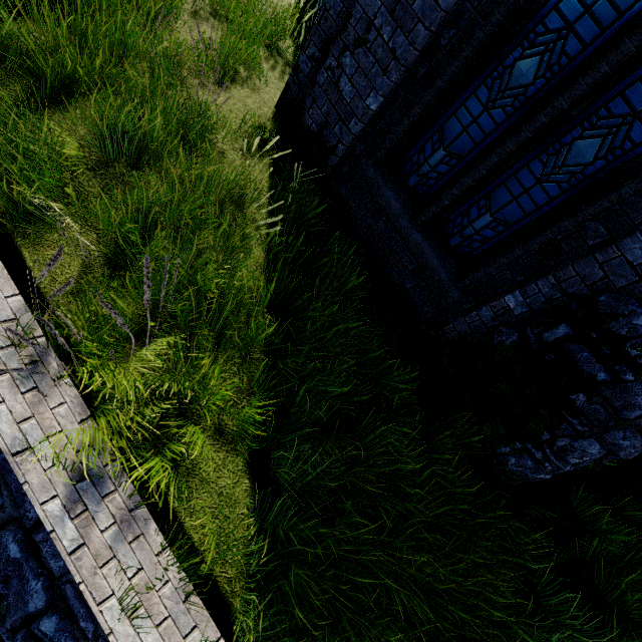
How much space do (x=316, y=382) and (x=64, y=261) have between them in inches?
103

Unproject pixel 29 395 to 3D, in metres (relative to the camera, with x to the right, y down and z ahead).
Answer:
(-2.10, 0.54, 2.31)

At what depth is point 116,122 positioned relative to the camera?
3.47 metres

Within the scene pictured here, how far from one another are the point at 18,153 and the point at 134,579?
3.59 m

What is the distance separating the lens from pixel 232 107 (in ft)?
15.7

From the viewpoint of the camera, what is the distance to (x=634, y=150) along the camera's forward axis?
2.97 m

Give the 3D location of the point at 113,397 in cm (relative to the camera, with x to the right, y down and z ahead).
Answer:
(-169, 63, 262)

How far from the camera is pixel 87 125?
337 cm

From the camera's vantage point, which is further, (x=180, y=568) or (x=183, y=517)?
(x=183, y=517)

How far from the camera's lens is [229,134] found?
14.7ft

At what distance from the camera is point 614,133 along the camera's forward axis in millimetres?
3008

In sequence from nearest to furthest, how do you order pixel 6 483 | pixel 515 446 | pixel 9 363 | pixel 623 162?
pixel 9 363 < pixel 6 483 < pixel 623 162 < pixel 515 446

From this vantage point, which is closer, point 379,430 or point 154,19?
point 379,430

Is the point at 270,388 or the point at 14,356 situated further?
the point at 270,388

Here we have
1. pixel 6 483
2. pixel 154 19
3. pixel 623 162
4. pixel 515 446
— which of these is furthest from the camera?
pixel 154 19

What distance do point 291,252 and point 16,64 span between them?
3.19m

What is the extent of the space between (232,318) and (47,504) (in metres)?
1.88

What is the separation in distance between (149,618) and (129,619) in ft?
0.42

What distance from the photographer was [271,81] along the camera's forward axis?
5.63m

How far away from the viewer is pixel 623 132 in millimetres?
2969

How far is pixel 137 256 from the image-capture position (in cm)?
298

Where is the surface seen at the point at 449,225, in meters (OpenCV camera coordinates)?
(1.72, -1.28, 4.27)

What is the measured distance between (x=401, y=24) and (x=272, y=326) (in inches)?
141
